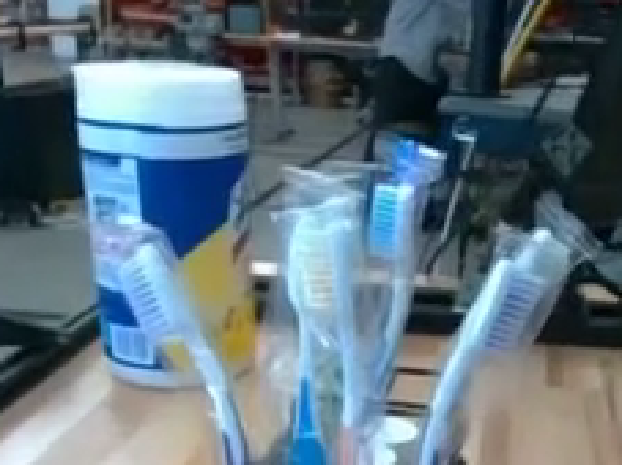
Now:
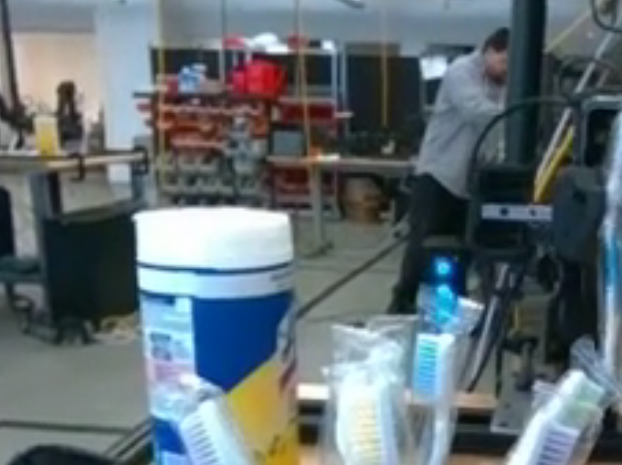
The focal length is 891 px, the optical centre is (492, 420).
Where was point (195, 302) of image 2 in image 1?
[141, 162]
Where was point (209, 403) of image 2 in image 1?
[150, 247]
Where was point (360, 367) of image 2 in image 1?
[312, 212]
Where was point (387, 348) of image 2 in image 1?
[342, 193]
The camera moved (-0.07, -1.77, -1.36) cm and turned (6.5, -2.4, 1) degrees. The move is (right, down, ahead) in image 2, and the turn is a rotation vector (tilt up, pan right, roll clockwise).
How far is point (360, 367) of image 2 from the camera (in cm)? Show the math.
Same point in image 1: (312, 212)
Lens distortion: small
Corrected for the turn = (312, 212) rotated by (-6.5, 2.4, -1) degrees = (351, 320)
Parallax in y = 320 - 367 = -47 px
Pixels from centre = 320 - 420 = -100 px
Depth = (focal length * move down - pixels from centre * move ahead) / parallax = (891 * (-1.77) - (-100) * (-1.36)) / (-47) = (-1577.07 - 136) / (-47) = -1713.07 / (-47) = 36.4 cm
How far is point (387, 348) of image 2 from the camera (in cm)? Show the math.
Same point in image 1: (342, 193)
Lens distortion: small
Corrected for the turn = (342, 193) rotated by (-6.5, 2.4, -1) degrees = (380, 301)
Parallax in y = 301 - 348 = -47 px
Pixels from centre = 301 - 420 = -119 px
Depth = (focal length * move down - pixels from centre * move ahead) / parallax = (891 * (-1.77) - (-119) * (-1.36)) / (-47) = (-1577.07 - 161.84) / (-47) = -1738.91 / (-47) = 37.0 cm
